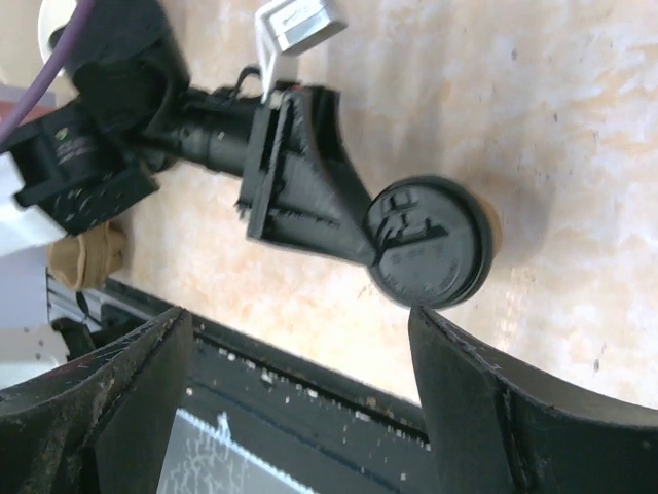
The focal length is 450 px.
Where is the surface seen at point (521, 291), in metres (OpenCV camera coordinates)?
(0.150, 0.035, 0.351)

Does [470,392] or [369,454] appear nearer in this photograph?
[470,392]

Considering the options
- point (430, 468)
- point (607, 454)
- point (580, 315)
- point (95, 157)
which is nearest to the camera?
point (607, 454)

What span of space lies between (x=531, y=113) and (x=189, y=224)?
41.2 cm

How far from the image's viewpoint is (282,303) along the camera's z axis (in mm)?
494

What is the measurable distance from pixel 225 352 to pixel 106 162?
1.047ft

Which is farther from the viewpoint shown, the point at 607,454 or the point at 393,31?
the point at 393,31

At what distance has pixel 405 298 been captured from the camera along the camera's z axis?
0.296m

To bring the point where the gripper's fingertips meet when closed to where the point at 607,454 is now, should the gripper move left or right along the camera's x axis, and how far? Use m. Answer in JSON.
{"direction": "right", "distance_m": 0.043}

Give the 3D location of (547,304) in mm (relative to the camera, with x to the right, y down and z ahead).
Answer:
(165, 43, 341)

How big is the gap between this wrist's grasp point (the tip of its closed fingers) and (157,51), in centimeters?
19.5

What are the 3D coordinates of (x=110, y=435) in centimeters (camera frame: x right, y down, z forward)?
(-4.3, 3.7, 8.5)

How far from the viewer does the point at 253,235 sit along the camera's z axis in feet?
0.966

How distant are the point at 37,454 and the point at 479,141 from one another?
0.353 meters

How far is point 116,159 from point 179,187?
26.6 cm

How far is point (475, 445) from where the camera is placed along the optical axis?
0.303ft

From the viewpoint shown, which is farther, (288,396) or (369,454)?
(288,396)

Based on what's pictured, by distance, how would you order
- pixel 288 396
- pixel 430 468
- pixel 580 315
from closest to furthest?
pixel 580 315
pixel 430 468
pixel 288 396

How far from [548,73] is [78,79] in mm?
310

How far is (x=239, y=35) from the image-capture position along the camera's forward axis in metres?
0.482

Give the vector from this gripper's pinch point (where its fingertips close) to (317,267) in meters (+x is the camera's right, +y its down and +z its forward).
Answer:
(-0.003, -0.001, 0.312)

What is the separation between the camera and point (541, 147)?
331mm

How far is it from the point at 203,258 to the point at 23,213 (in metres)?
0.280

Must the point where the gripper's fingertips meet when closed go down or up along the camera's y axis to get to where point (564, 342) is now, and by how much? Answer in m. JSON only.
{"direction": "down", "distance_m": 0.050}

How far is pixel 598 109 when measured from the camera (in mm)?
308

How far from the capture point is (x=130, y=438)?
94 mm

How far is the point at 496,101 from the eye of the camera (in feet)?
1.129
